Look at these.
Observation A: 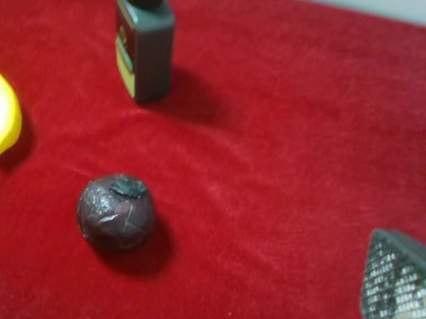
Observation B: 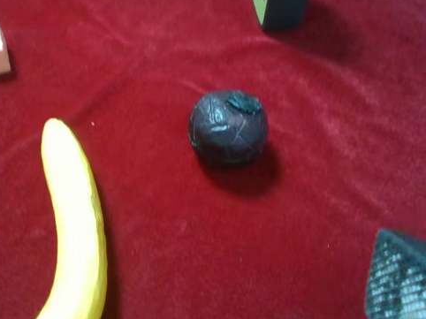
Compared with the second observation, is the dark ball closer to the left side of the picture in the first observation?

Yes.

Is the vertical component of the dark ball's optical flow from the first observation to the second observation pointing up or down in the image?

Up.

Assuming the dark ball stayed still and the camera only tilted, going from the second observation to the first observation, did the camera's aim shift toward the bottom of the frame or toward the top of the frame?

Toward the top of the frame.

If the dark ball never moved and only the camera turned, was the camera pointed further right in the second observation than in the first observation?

No.

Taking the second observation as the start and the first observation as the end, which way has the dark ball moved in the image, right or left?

Left.

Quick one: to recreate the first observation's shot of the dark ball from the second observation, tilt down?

No.

